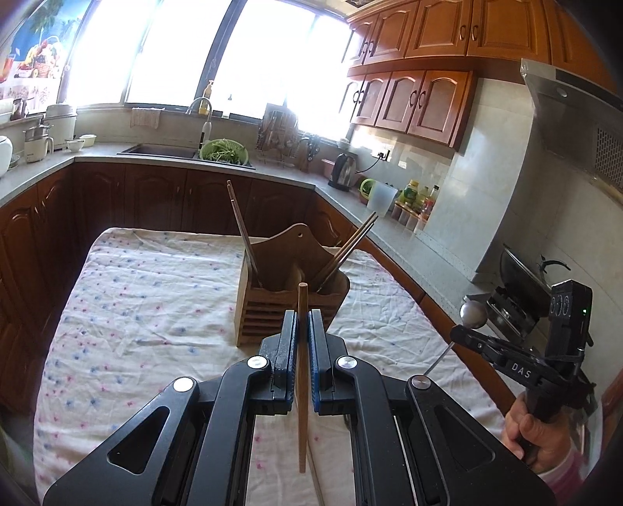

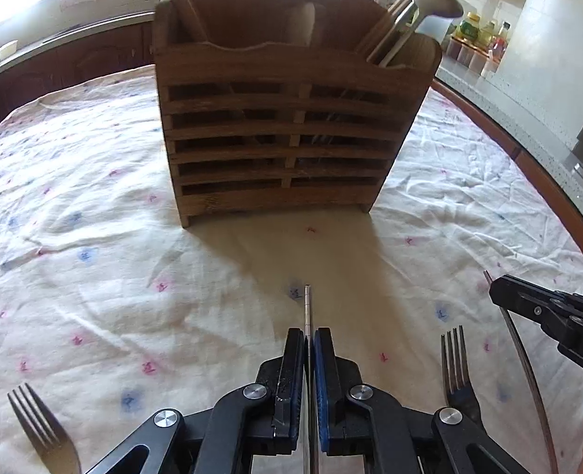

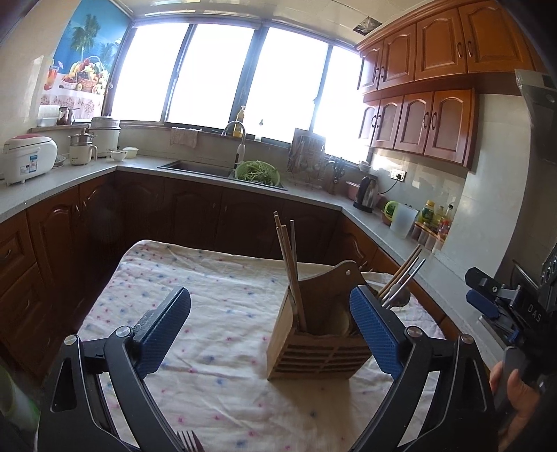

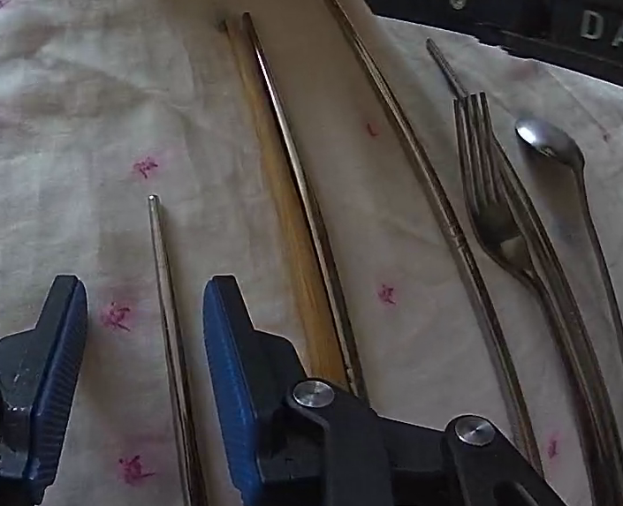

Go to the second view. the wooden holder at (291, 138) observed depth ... 15 centimetres
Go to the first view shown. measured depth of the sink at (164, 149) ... 129 centimetres
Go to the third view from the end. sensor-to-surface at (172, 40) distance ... 10 centimetres
